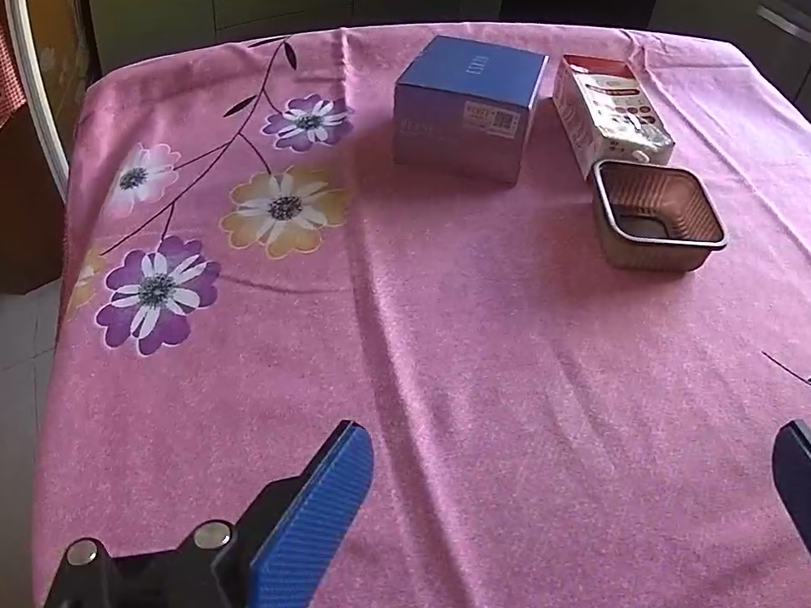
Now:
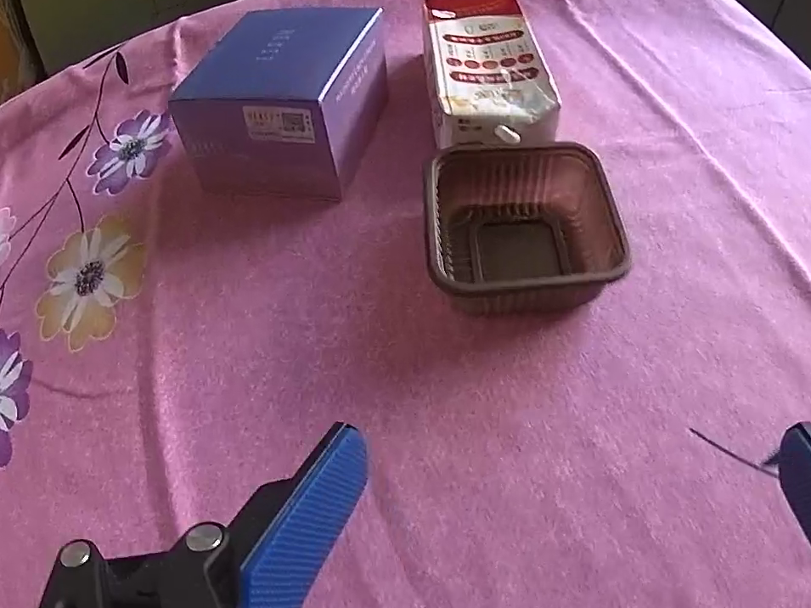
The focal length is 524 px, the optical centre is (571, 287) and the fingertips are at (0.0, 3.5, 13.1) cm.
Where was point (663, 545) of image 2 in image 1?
[753, 418]
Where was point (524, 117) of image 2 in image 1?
[652, 147]
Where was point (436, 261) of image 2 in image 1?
[612, 222]
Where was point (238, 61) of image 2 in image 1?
[450, 69]
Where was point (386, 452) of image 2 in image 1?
[571, 344]
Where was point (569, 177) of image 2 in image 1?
[677, 192]
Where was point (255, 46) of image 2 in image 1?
[460, 61]
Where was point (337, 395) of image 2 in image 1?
[532, 306]
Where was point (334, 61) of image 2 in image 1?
[531, 84]
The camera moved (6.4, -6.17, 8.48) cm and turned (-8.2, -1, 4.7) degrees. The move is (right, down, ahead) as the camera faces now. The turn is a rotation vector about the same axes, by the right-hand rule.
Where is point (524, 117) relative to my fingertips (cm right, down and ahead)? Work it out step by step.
Match in image 1: (652, 147)
Lens distortion: small
Corrected for the turn = (652, 147) rotated by (8.2, 1, -4.7) degrees = (650, 55)
Disparity in x = 650 − 524 = 126 px
Pixels from centre = 650 − 571 = 79 px
Depth = (focal length × move right − pixels from centre × move ahead) / disparity = (524 × 6.4 − 79 × 8.48) / 126 = (3353.6 − 669.92) / 126 = 2683.68 / 126 = 21.3 cm
Right of the camera ≈ -2.0 cm
Down from the camera ≈ -7.2 cm
Offset = (right, down, depth) − fingertips = (-2.0, -7.2, 21.3) − (0.0, 3.5, 13.1) = (-2.0, -10.7, 8.2) cm
Between the fingers? no
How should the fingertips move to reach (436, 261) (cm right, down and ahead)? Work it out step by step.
Match in image 1: (612, 222)
Lens distortion: small
Corrected for the turn = (612, 222) rotated by (8.2, 1, -4.7) degrees = (614, 140)
Disparity in x = 614 − 436 = 178 px
Pixels from centre = 614 − 571 = 43 px
Depth = (focal length × move right − pixels from centre × move ahead) / disparity = (524 × 6.4 − 43 × 8.48) / 178 = (3353.6 − 364.64) / 178 = 2988.96 / 178 = 16.8 cm
Right of the camera = (x − centre x) × depth / focal length = (436 − 571) × 16.8 / 524 = -4.3 cm
Down from the camera = (y − centre y) × depth / focal length = (261 − 287) × 16.8 / 524 = -0.8 cm
Offset = (right, down, depth) − fingertips = (-4.3, -0.8, 16.8) − (0.0, 3.5, 13.1) = (-4.3, -4.3, 3.7) cm
Between the fingers? no
